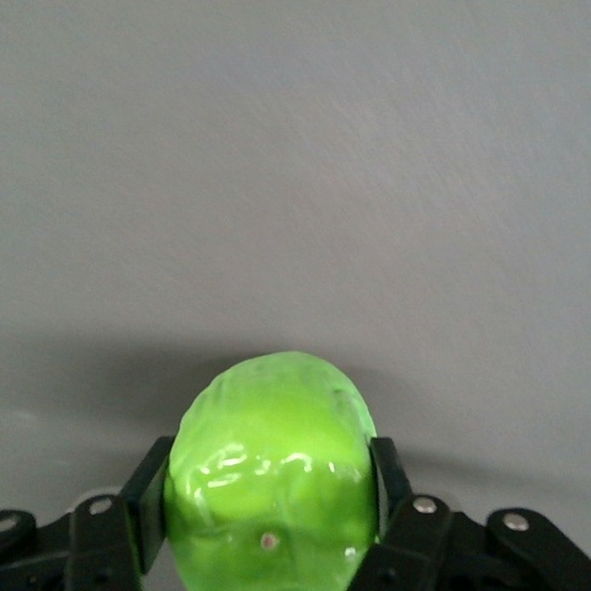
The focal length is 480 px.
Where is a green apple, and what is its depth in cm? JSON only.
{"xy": [272, 507], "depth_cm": 12.0}
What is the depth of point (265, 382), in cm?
14.0
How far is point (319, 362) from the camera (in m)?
0.161
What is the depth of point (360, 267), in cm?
20.3
